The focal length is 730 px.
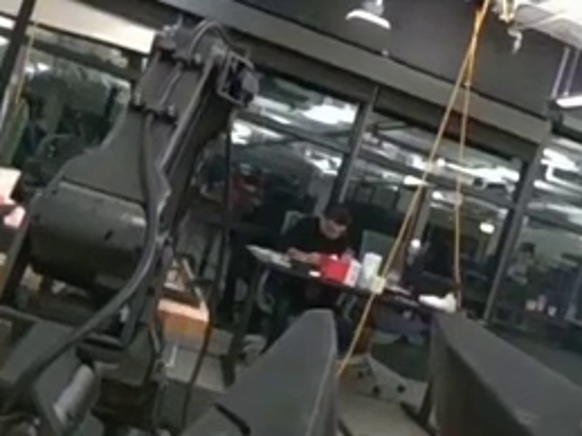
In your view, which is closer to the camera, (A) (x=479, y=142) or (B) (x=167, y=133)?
(B) (x=167, y=133)

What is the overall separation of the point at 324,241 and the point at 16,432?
177.57 inches

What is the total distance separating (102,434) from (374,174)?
4.355 m

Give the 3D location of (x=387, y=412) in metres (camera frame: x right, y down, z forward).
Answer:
(0.646, 1.282, 4.796)

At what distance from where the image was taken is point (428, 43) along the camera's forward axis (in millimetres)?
4941

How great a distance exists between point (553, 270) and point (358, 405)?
1.691 metres

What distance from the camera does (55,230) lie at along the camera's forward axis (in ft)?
1.280

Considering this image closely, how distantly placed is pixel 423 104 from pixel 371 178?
0.625 meters

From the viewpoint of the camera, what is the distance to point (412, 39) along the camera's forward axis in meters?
4.924

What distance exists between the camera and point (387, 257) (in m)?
4.900

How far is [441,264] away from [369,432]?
4.381ft

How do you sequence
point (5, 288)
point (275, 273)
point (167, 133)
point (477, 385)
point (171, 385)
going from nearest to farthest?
point (477, 385)
point (5, 288)
point (167, 133)
point (171, 385)
point (275, 273)

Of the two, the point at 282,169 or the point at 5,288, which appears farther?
the point at 282,169

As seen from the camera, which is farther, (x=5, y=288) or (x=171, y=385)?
(x=171, y=385)

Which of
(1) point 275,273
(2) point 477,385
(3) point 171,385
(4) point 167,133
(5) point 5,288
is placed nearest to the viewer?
(2) point 477,385

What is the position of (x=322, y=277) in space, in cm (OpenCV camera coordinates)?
(19.9, 35.9, 443.7)

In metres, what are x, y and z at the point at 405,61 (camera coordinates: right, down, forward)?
(0.786, -1.063, 4.915)

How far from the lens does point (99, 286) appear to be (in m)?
0.396

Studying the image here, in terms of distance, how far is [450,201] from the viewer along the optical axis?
497.7cm

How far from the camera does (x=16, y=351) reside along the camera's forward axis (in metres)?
0.361

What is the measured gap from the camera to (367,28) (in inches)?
192.08

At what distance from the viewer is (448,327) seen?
0.316 feet

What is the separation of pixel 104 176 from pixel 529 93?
16.463 ft
